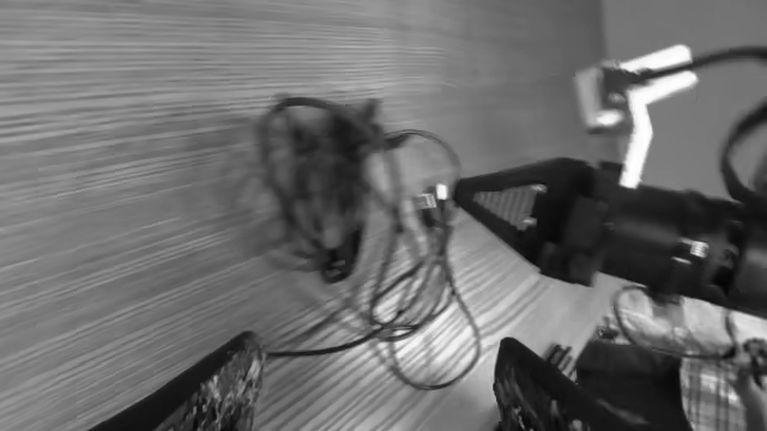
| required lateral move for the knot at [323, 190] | Left. |
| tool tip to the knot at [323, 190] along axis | 16.6cm. |
